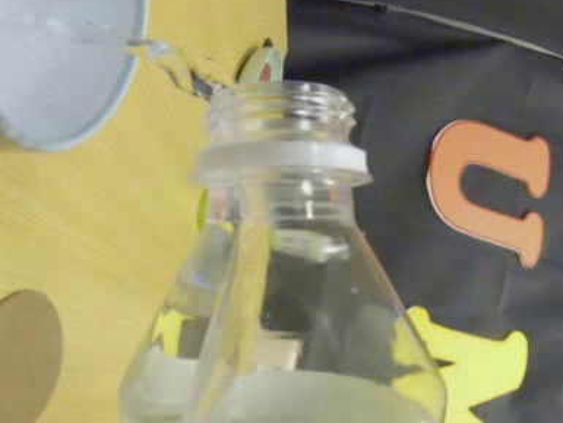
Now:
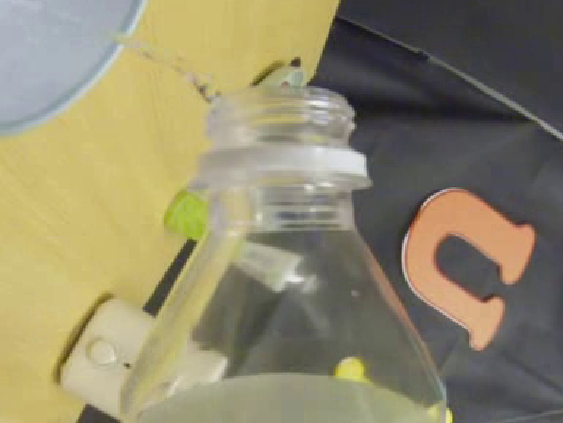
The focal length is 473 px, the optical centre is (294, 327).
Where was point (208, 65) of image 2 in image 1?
[195, 56]
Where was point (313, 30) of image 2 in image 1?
[272, 9]
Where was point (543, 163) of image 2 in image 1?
[530, 76]
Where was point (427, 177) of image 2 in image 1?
[428, 118]
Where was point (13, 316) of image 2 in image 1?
[93, 347]
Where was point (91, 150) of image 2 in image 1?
[115, 168]
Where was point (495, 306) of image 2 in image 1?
[533, 221]
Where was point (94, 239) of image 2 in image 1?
[142, 255]
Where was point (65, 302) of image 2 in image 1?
[131, 325]
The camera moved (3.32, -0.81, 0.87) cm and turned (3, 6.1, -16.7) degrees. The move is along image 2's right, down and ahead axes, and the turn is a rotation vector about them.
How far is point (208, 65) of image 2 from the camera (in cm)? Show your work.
Match in image 1: (195, 56)
Lens distortion: too large to triangulate
Depth by eye: about 47.3 cm
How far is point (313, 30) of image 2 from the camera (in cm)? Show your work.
Match in image 1: (272, 9)
Lens distortion: too large to triangulate
Depth by eye: about 71.8 cm
